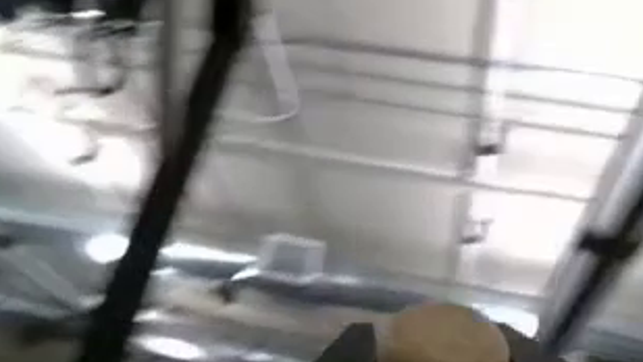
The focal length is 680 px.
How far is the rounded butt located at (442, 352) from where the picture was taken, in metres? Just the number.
0.08
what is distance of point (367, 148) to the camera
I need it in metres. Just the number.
2.61
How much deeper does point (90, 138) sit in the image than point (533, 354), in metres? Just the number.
2.70
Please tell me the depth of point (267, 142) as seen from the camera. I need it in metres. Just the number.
2.70
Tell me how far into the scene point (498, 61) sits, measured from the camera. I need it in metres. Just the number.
2.06
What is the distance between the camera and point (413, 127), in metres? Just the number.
2.44
